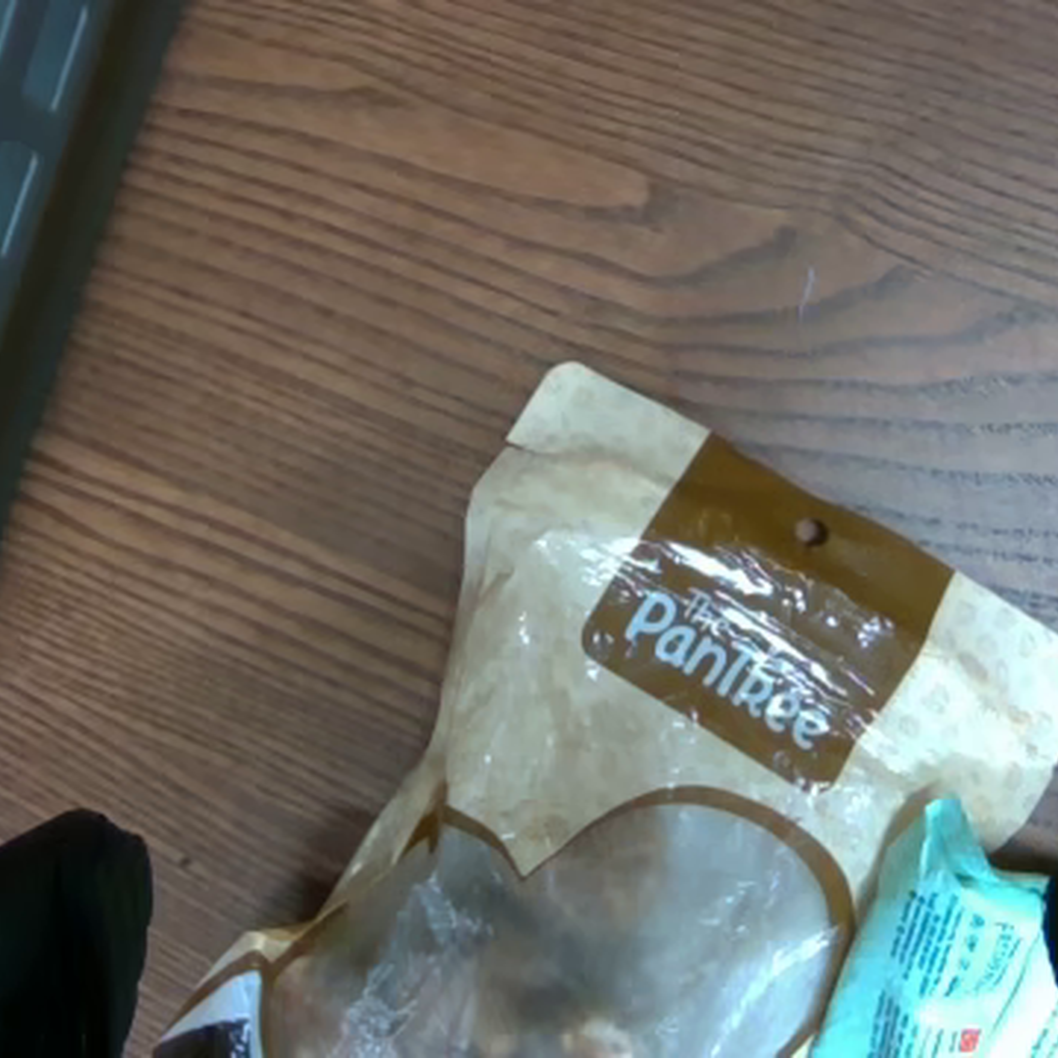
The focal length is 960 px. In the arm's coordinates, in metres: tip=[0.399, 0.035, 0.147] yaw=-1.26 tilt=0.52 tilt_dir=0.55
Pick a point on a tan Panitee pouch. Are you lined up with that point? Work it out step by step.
Tan Panitee pouch: at (739, 677)
Spot straight below the gripper: (656, 700)
Error right in the image ≈ 0.020 m
Error up in the image ≈ 0.005 m
Image right, in the arm's axes = (cos(yaw), sin(yaw)) = (cos(-1.26), sin(-1.26)) = (0.306, -0.952)
Image up, in the arm's axes = (-sin(yaw), cos(yaw)) = (0.952, 0.306)
Move = error right * image right + error up * image up = 0.020 * (0.306, -0.952) + 0.005 * (0.952, 0.306) = (0.011, -0.018) m
New position = tip + move = (0.399, 0.035) + (0.011, -0.018) = (0.410, 0.017) m
Length of the move = sqrt(0.011^2 + (-0.018)^2) = 0.021 m
Lined up (within 0.02 m)? 0.021 >= 0.02, so no
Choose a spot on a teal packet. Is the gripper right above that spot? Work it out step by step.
Teal packet: at (947, 988)
Spot straight below the gripper: (656, 700)
Error right in the image ≈ 0.064 m
Error up in the image ≈ -0.059 m
Image right, in the arm's axes = (cos(yaw), sin(yaw)) = (cos(-1.26), sin(-1.26)) = (0.306, -0.952)
Image up, in the arm's axes = (-sin(yaw), cos(yaw)) = (0.952, 0.306)
Move = error right * image right + error up * image up = 0.064 * (0.306, -0.952) + (-0.059) * (0.952, 0.306) = (-0.037, -0.079) m
New position = tip + move = (0.399, 0.035) + (-0.037, -0.079) = (0.362, -0.044) m
Length of the move = sqrt((-0.037)^2 + (-0.079)^2) = 0.087 m
Lined up (within 0.02 m)? 0.087 >= 0.02, so no
